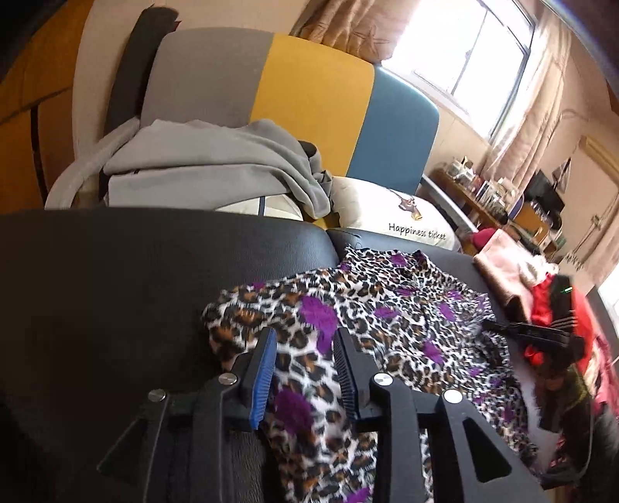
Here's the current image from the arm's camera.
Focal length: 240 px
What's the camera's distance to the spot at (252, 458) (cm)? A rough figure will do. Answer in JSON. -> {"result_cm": 13}
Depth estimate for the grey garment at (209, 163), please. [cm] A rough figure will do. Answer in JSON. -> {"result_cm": 46}
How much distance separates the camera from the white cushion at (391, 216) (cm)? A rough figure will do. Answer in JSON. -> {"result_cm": 66}
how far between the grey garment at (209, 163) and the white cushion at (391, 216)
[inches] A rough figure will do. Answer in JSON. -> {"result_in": 20}
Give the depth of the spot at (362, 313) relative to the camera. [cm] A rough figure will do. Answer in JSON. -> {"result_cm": 22}
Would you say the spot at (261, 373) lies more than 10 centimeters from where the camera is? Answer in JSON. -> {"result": false}
